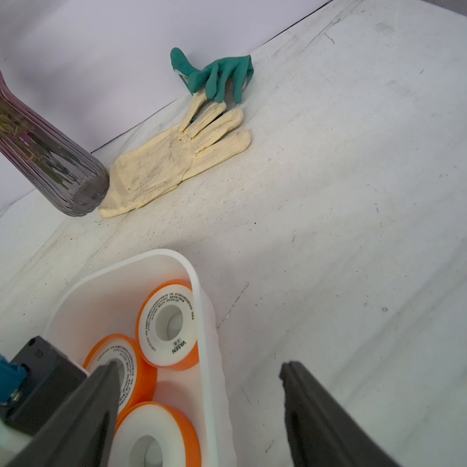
> With the camera turned upside down around its lens axis, which side of the cream glove at (147, 172) would the teal glove at (235, 67) be on, right or left?
left
> After a left-right mirror of this image, would the cream glove at (147, 172) sit in the left or right half?
right
> If y grows downward from the top of the photo, does the teal glove at (235, 67) have a bigger y than the cream glove at (147, 172)?
no
